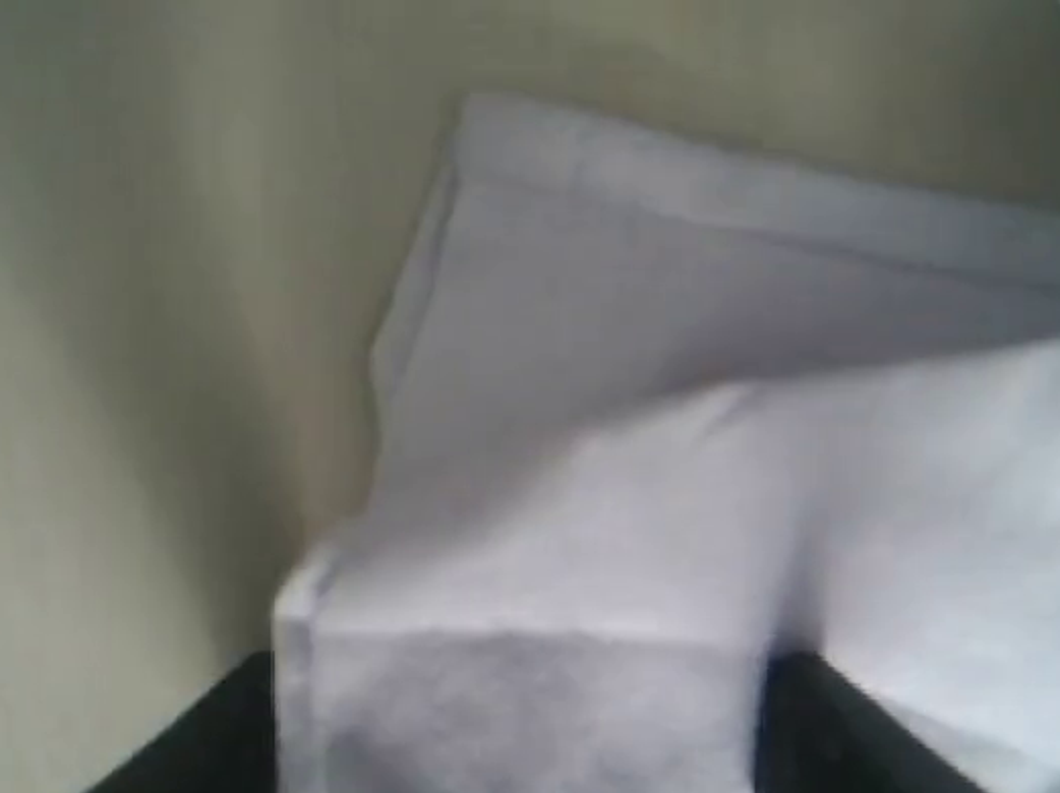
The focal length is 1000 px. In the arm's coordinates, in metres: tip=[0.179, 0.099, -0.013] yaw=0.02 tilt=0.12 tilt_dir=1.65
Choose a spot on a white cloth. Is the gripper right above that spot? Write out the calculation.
White cloth: pixel (519, 655)
Going straight down, the gripper lands at: (527, 714)
Offset right in the picture ≈ -0.002 m
Offset up in the picture ≈ 0.008 m
Picture right, in the arm's axes = (cos(yaw), sin(yaw)) = (cos(0.02), sin(0.02)) = (1.000, 0.020)
Picture up, in the arm's axes = (-sin(yaw), cos(yaw)) = (-0.020, 1.000)
Move = offset right · picture right + offset up · picture up = -0.002 · (1.000, 0.020) + 0.008 · (-0.020, 1.000) = (-0.002, 0.008) m
Goal = tip + move = (0.179, 0.099) + (-0.002, 0.008) = (0.177, 0.107) m
Length of the move = √((-0.002)² + 0.008²) = 0.008 m
Lined up (within 0.02 m)? 0.008 < 0.02, so yes
